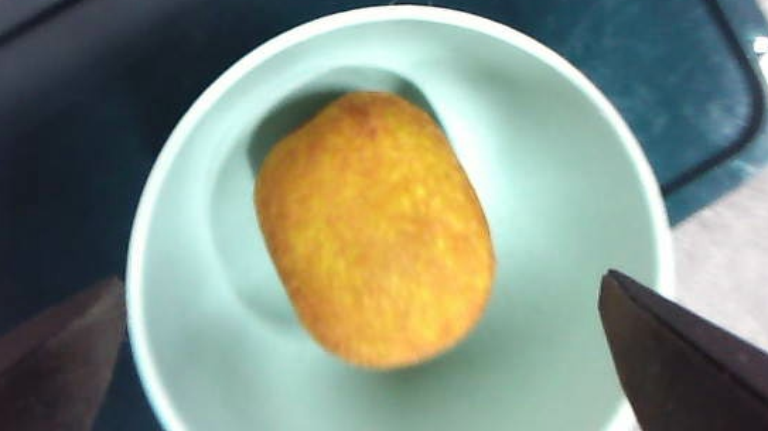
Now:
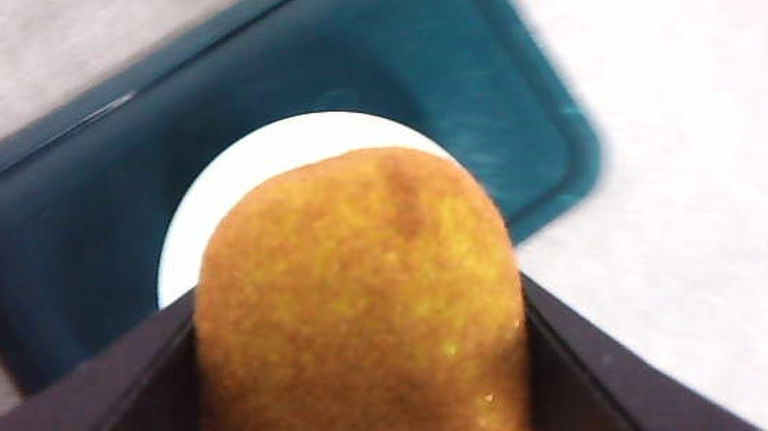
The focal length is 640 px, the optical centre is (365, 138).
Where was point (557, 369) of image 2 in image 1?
on the gripper
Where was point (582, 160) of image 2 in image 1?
[767, 110]
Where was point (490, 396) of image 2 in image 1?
moved
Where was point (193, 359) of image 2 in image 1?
on the gripper
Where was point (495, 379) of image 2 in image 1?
moved
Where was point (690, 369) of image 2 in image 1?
out of view
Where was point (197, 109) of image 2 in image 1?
[204, 5]
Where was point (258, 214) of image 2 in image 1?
moved
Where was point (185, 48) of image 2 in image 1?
out of view
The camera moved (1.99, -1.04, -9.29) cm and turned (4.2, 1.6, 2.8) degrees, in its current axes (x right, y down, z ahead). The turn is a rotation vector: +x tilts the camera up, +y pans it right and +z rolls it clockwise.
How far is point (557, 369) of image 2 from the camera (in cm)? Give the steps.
Match in image 1: it moves with the camera, so can't triangulate
Depth by eye: about 9.5 cm
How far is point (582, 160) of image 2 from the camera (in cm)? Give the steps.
Match in image 1: (767, 110)
Lens distortion: small
With the camera's turn undone = (767, 110) rotated by (-4.2, -1.6, -2.8) degrees = (741, 138)
Parallax in x = 741 - 582 = 159 px
Pixels from centre = 741 - 365 = 376 px
Depth = (focal length * move right - pixels from centre * move ahead) / parallax = (640 * 1.99 - 376 * (-9.29)) / 159 = (1273.6 - (-3493.04)) / 159 = 4766.64 / 159 = 30.0 cm
